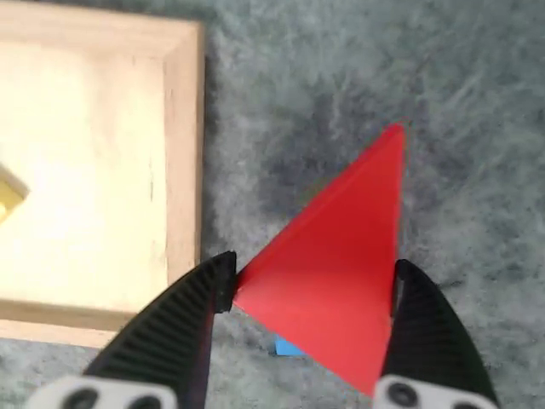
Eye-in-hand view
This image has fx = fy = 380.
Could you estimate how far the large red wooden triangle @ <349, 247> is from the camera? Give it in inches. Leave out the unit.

4.3

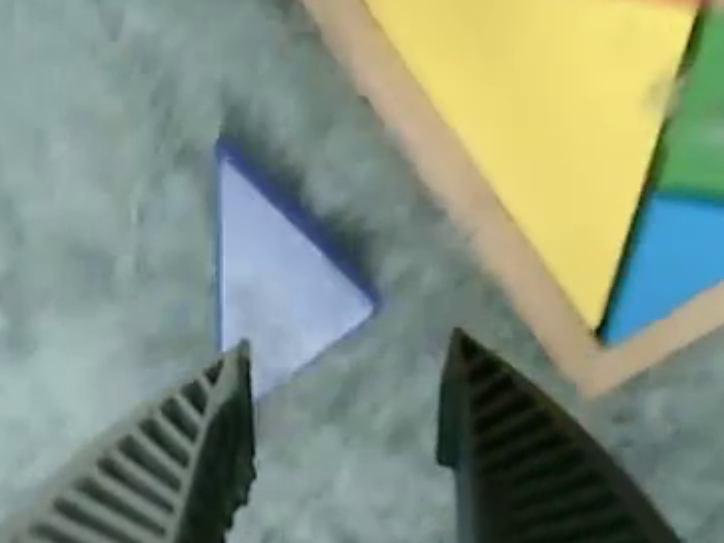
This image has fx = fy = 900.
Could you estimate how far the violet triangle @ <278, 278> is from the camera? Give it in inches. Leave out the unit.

7.1

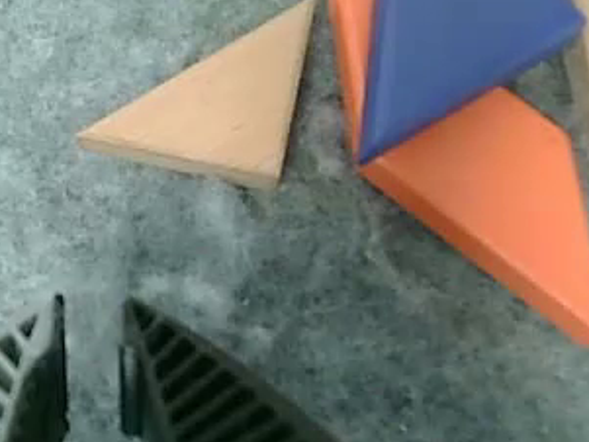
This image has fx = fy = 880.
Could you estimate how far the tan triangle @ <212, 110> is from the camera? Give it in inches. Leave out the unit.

5.8

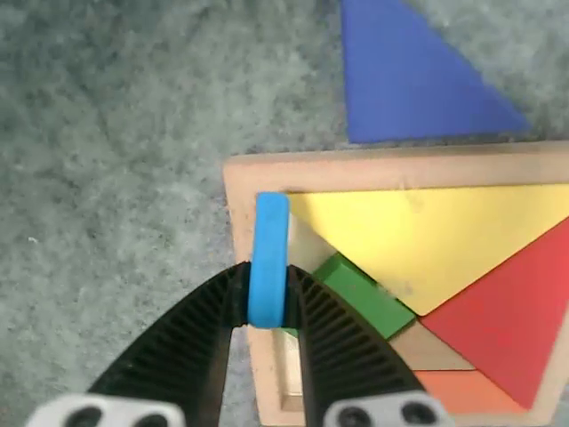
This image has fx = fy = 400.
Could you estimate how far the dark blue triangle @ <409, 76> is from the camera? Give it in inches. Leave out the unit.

4.0

